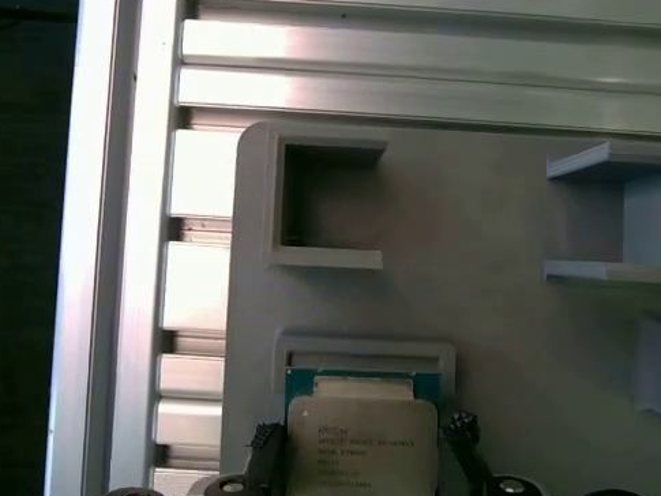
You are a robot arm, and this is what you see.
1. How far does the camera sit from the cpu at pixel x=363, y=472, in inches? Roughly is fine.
Around 6in.
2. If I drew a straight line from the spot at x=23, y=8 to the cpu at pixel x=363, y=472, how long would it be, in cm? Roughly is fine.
Around 117cm.
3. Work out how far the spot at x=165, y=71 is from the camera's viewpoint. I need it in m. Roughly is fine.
Around 0.19m.
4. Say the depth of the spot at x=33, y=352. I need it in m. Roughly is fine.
Around 1.01m.
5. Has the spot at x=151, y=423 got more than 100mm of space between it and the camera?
Yes.
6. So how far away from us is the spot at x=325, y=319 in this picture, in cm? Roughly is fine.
Around 19cm.
